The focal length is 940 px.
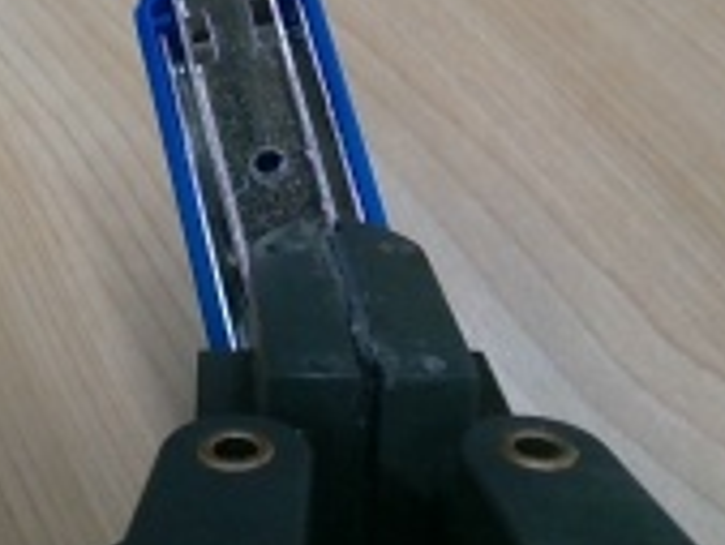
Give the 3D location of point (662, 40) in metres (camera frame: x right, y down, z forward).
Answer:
(0.063, -0.049, 0.205)

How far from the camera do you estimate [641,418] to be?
0.517 ft

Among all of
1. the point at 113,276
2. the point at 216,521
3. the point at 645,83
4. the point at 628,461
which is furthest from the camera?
the point at 645,83

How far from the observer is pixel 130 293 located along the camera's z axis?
175 mm

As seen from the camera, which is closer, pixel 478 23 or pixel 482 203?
pixel 482 203

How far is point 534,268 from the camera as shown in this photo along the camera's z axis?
0.573ft

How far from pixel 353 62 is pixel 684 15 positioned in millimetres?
72

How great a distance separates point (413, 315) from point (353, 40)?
0.139 metres

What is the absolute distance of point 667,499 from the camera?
150 millimetres

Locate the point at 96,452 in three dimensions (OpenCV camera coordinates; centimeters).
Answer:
(-4.6, 3.1, 15.7)

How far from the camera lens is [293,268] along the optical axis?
0.301ft

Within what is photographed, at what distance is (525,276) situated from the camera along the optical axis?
0.569 ft

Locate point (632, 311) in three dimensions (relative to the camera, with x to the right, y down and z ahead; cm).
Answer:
(4.6, 0.7, 16.9)

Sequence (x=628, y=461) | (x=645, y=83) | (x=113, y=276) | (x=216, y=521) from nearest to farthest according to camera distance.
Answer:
(x=216, y=521) → (x=628, y=461) → (x=113, y=276) → (x=645, y=83)

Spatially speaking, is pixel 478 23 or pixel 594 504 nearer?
pixel 594 504

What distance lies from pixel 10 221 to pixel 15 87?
4.0 cm

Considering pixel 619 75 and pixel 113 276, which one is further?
pixel 619 75

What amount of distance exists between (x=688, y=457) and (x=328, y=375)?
0.315 ft

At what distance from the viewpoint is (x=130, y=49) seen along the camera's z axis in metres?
0.214

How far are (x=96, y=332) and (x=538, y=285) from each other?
8.2 cm

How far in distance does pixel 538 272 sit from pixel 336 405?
10.3 cm

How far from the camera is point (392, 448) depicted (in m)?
0.077

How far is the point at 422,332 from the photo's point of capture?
81 mm
